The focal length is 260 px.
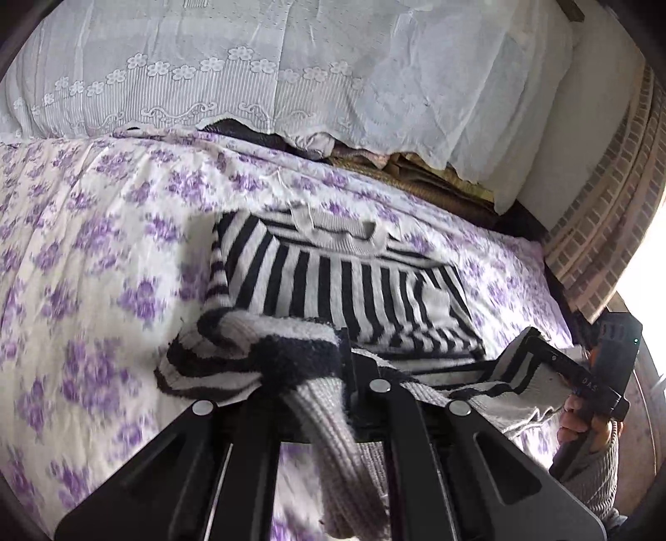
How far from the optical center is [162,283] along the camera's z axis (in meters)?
0.217

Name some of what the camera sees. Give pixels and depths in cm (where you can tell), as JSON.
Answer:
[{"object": "black-and-white striped sweater", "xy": [354, 287], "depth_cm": 30.7}, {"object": "floral bedsheet", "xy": [83, 271]}, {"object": "white lace cover", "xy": [291, 83]}, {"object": "brick-patterned wall", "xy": [603, 229]}]

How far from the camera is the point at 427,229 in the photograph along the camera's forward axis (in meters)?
0.474

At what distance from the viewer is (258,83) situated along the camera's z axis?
41.7cm

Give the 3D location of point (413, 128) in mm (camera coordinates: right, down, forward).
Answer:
(202, -350, 528)

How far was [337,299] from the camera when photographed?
283mm

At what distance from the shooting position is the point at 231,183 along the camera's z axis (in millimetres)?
357

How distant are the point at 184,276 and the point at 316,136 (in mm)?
449

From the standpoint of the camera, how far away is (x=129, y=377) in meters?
0.141

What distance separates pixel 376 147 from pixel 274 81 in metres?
0.284

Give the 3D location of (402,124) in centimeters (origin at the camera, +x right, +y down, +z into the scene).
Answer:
(17.2, -35.3, 51.9)

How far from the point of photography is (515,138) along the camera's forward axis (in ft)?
1.945

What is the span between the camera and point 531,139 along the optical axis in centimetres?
60.5

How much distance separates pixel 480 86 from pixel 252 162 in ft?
1.928

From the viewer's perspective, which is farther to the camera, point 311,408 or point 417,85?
point 417,85

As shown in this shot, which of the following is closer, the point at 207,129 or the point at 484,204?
the point at 207,129

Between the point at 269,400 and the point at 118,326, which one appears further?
the point at 118,326

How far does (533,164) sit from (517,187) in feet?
0.437
